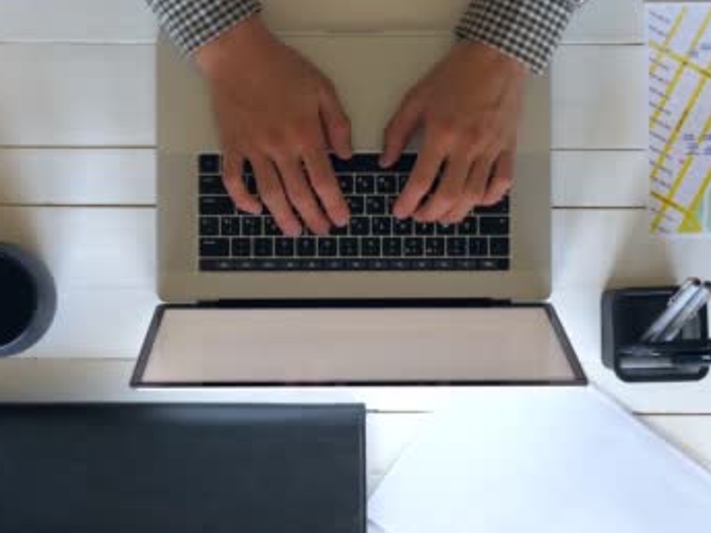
(1) Hey, how wide's the laptop? A rough figure will do.
Solution: 342 millimetres
(2) How far does the laptop lie from the point of view of this shot? A rough figure will do.
Solution: 955 millimetres
(3) The laptop keyboard at (348,240) and the laptop at (360,265): distance? A rough figure will do.
Solution: 24 millimetres
(4) How far does the laptop keyboard extend at its longest? A rough figure will do.
Solution: 267 millimetres
(5) What distance separates the laptop keyboard from the camera? A rough figure will do.
Solution: 959 millimetres
